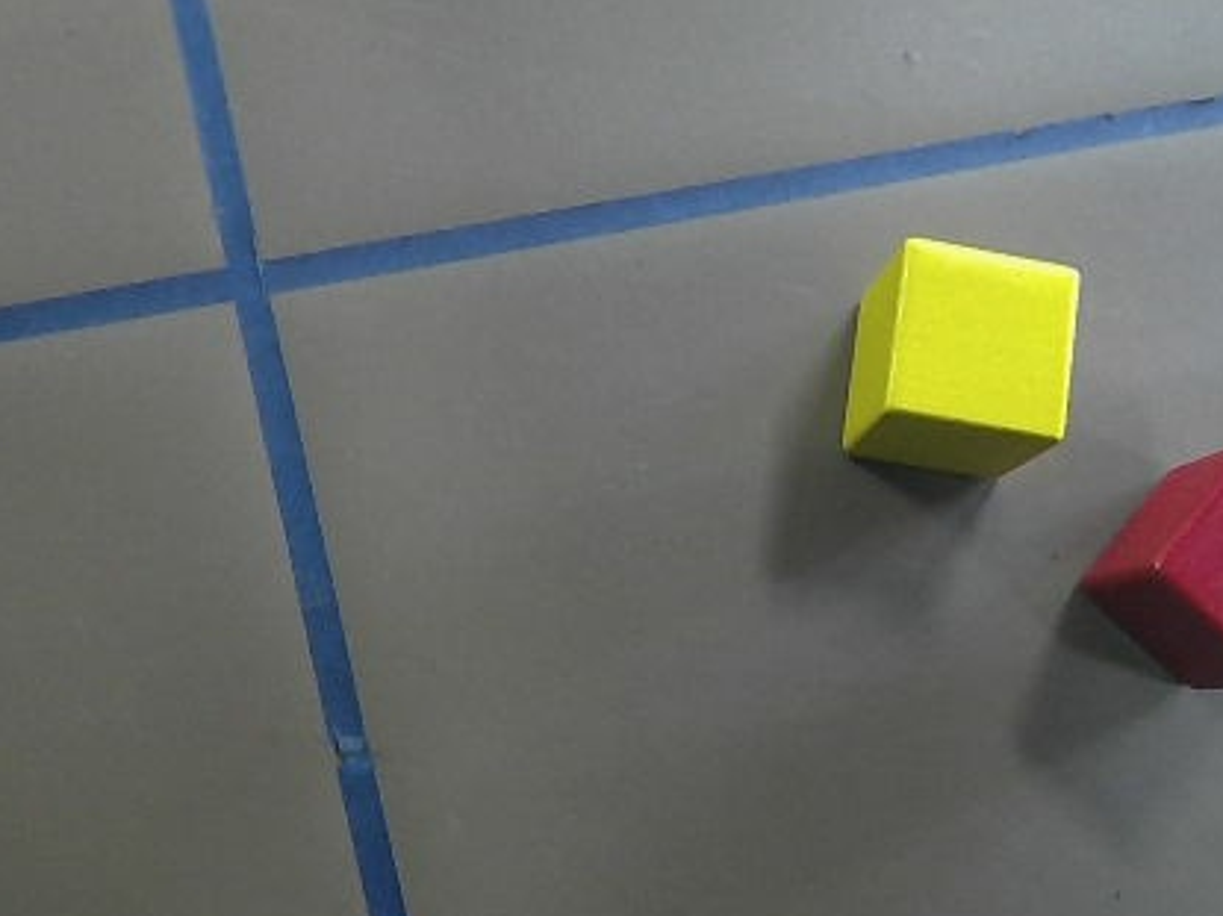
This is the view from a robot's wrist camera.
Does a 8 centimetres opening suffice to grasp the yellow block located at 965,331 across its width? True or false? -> True
